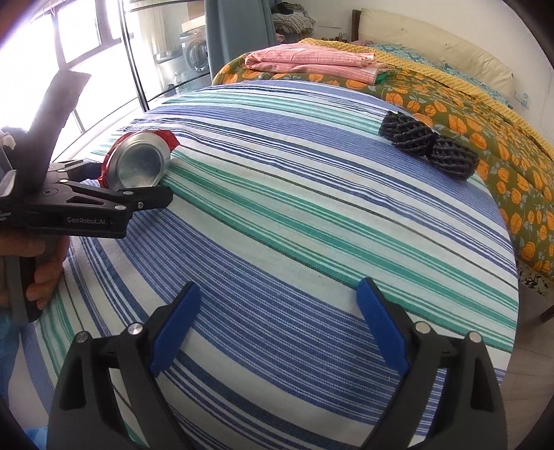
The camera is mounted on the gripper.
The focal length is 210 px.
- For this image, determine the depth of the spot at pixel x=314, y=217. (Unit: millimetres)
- 149 mm
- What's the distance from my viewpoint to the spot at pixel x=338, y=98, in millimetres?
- 317 mm
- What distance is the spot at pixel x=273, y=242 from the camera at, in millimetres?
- 137 mm
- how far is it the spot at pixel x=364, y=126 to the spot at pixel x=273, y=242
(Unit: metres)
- 0.216 m
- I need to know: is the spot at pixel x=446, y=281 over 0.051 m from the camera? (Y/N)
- Y
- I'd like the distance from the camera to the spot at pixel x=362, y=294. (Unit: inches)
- 4.1 in
